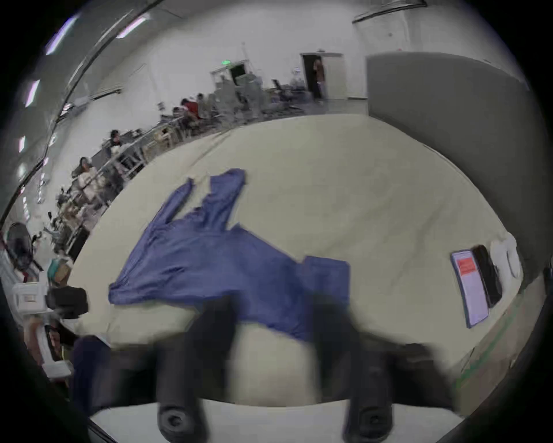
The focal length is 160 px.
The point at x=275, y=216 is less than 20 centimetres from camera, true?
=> nope
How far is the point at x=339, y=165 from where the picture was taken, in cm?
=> 50.7 centimetres
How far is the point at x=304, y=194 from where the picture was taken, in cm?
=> 43.5 centimetres
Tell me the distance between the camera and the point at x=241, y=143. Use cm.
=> 84.4 centimetres
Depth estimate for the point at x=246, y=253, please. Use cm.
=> 32.5 centimetres
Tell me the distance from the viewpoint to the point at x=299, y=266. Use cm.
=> 29.0 centimetres
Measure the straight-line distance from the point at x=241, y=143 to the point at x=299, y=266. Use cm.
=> 79.8 centimetres
